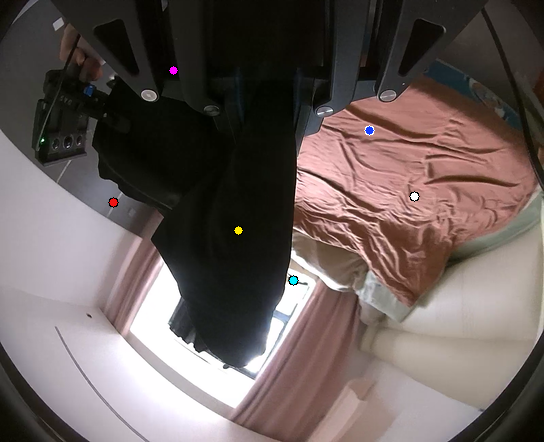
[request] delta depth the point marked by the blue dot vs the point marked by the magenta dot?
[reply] The gap is 410 millimetres.
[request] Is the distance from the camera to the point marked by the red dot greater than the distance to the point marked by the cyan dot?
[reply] No
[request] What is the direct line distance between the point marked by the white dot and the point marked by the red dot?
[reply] My estimate is 2344 millimetres.
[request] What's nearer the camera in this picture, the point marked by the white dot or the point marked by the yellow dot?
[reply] The point marked by the yellow dot is closer to the camera.
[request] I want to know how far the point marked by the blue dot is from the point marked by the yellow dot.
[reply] The distance is about 513 millimetres.
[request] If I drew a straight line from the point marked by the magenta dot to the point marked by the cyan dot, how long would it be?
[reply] I get 2390 millimetres.
